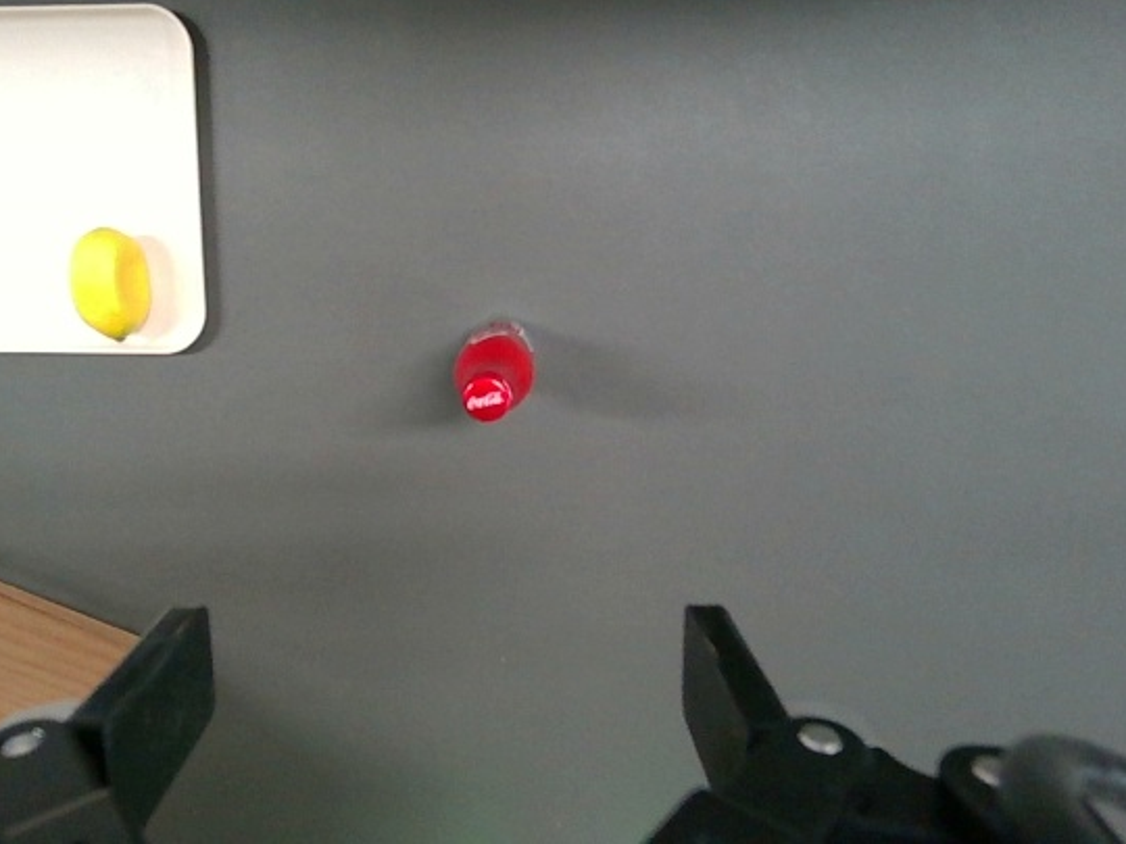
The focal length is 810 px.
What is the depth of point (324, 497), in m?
0.656
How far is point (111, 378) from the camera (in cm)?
64.5
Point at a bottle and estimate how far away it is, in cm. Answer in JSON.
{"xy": [495, 363], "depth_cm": 52.6}
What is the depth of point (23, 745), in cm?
9.8
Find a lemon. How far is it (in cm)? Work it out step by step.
Location: (111, 276)
Opposite edges: (111, 230), (111, 338)
Size in pixels = 338 - 230 = 108 px
Physical size: about 8.1 cm
Depth = focal length * physical size / size in pixels = 810 * 8.1 / 108 = 60.8 cm
